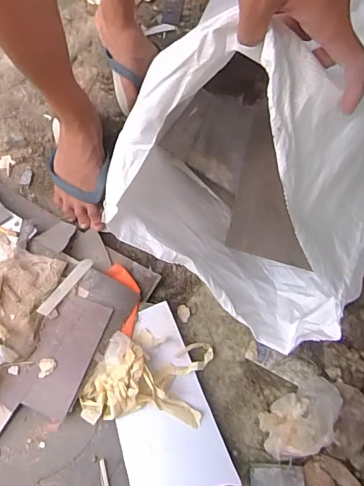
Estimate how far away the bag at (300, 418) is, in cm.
56.4
